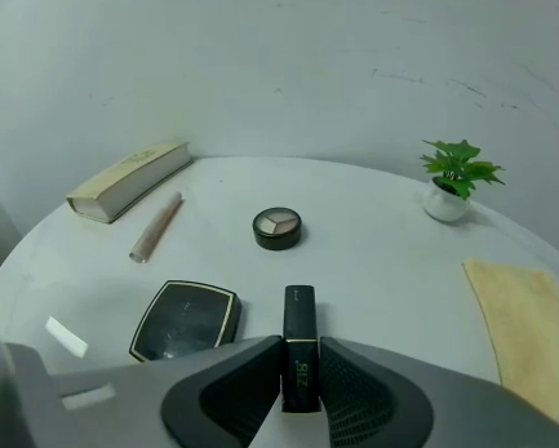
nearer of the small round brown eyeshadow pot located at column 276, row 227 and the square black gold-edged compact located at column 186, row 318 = square black gold-edged compact
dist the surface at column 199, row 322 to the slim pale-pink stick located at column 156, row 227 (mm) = 154
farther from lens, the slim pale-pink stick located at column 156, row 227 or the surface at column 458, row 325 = slim pale-pink stick located at column 156, row 227
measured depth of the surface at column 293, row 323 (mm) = 114
